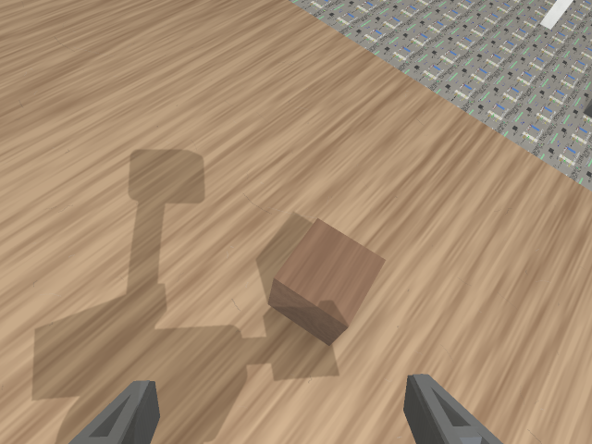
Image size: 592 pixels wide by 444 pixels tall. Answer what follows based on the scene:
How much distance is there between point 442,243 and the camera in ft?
0.893

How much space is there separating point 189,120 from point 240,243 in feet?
0.387

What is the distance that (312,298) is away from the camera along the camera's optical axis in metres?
0.190

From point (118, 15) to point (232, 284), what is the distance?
0.293 meters

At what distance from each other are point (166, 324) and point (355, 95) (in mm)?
251

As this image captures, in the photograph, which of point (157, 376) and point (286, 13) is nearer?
point (157, 376)

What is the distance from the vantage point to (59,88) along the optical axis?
0.297m

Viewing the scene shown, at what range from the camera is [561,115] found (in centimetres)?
154.1

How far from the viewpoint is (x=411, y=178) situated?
300 millimetres

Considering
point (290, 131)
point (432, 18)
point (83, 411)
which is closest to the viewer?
point (83, 411)

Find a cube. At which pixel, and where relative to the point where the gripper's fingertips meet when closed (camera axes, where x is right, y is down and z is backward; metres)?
(325,281), offset (0.019, -0.021, -0.083)

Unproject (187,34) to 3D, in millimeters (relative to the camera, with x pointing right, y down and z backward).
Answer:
(-103, -177, -351)

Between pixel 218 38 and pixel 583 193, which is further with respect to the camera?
pixel 218 38

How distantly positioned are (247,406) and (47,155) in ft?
0.721

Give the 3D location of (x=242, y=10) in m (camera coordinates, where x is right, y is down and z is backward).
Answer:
(-0.055, -0.218, -0.382)

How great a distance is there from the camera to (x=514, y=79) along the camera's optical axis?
5.324 ft

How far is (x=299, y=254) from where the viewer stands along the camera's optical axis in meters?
0.202

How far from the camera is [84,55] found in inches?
12.57
